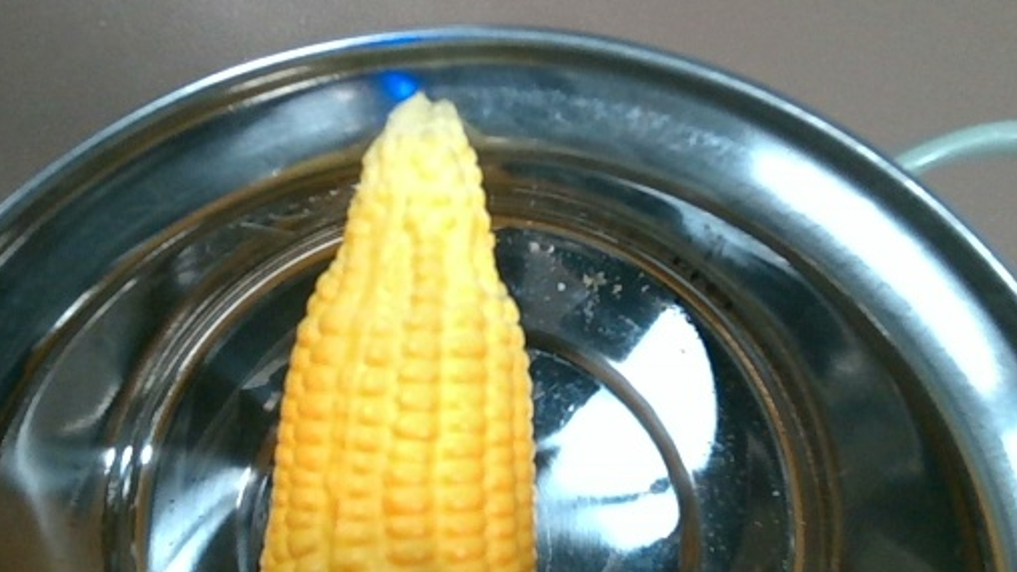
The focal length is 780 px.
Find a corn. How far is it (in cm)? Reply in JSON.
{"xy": [408, 460], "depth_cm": 12.9}
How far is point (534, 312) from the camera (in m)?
0.226
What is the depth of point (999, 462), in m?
0.138
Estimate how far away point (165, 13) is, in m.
0.254
